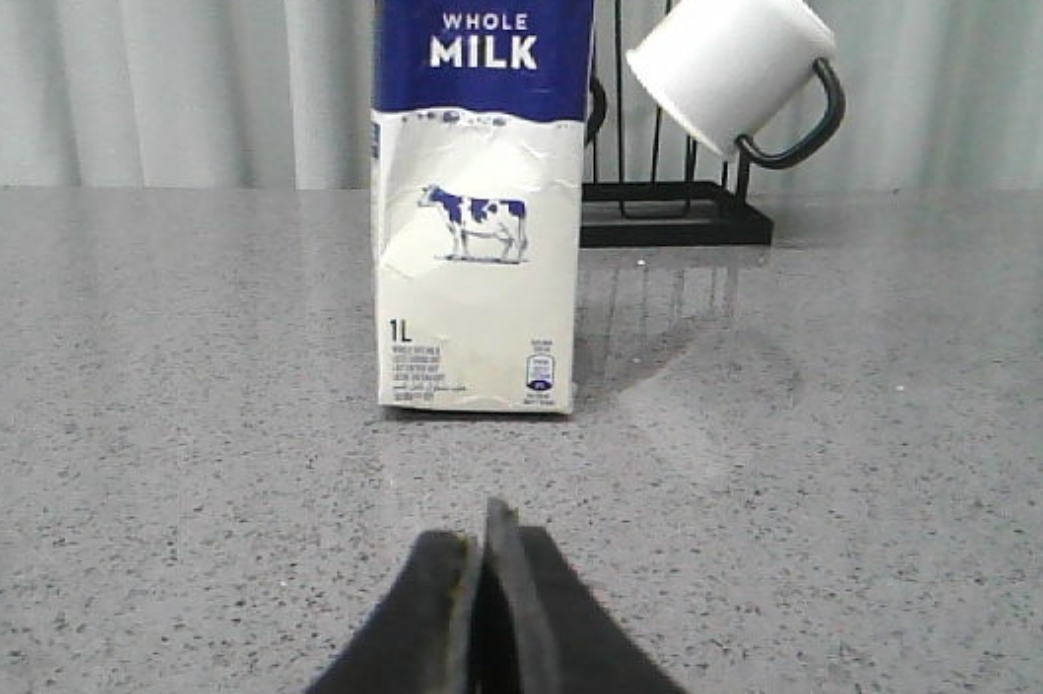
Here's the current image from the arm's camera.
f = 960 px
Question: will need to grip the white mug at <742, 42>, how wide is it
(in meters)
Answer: About 0.113 m across.

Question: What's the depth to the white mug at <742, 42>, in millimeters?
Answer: Approximately 524 mm.

